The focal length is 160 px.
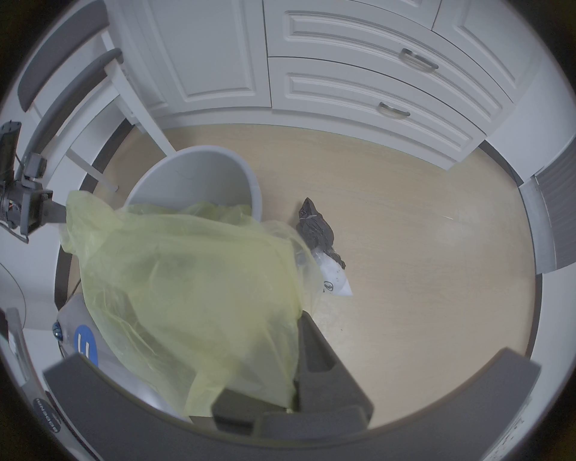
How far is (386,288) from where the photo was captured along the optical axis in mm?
358

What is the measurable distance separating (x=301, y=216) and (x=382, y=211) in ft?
0.888

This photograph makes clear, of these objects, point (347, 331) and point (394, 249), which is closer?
point (347, 331)

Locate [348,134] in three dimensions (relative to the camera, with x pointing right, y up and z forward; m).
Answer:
(0.231, 0.368, 0.512)

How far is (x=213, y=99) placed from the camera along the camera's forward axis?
0.431m

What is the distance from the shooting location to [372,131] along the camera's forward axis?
18.48 inches

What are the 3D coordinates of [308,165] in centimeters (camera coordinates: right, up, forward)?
(6.8, 21.1, 47.7)

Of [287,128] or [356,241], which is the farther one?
[287,128]

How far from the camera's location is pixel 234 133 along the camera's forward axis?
533mm

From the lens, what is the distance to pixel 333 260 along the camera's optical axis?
31.6 centimetres

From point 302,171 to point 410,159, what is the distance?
46.9 centimetres

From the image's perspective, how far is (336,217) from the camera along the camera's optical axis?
41.9cm

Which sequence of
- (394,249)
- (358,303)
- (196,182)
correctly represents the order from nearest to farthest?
(196,182) → (358,303) → (394,249)

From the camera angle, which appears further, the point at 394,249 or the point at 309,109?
the point at 309,109

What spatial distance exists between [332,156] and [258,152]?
0.832 ft

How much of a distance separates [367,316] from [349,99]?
2.049 ft

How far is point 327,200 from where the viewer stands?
0.435 m

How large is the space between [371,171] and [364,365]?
583mm

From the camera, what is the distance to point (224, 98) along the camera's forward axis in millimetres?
426

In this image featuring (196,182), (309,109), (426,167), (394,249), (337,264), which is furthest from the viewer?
(426,167)

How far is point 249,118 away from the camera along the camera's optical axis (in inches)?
20.44

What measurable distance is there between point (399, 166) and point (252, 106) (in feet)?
1.929

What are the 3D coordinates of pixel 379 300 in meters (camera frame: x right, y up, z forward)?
(0.240, -0.181, 0.350)
